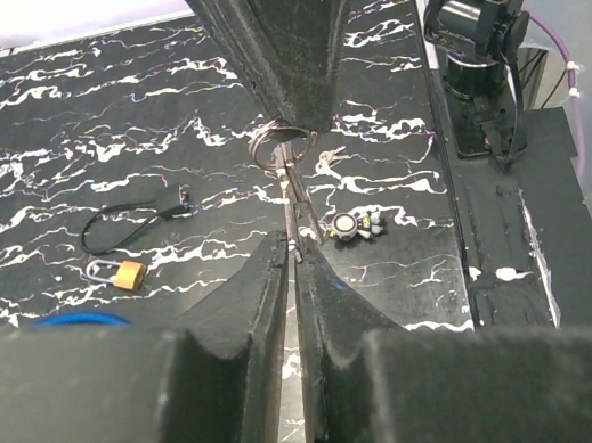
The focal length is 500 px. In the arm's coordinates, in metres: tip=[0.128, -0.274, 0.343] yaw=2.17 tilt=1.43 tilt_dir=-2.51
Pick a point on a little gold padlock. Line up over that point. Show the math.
Little gold padlock: at (129, 276)
Spot straight below the gripper: (376, 400)
Gap right in the picture: about -0.255 m
Gap up in the picture: about 0.129 m
Picture right, in the arm's axes = (cos(yaw), sin(yaw)) = (cos(2.17), sin(2.17)) = (-0.564, 0.826)
Picture up, in the arm's axes = (-sin(yaw), cos(yaw)) = (-0.826, -0.564)
Move = gap right * picture right + gap up * picture up = -0.255 * (-0.564, 0.826) + 0.129 * (-0.826, -0.564) = (0.037, -0.283) m
Goal = tip + move = (0.128, -0.274) + (0.037, -0.283) = (0.165, -0.557) m
Distance to move = sqrt(0.037^2 + (-0.283)^2) = 0.285 m
Already lined up (within 0.02 m)? 0.285 >= 0.02, so no
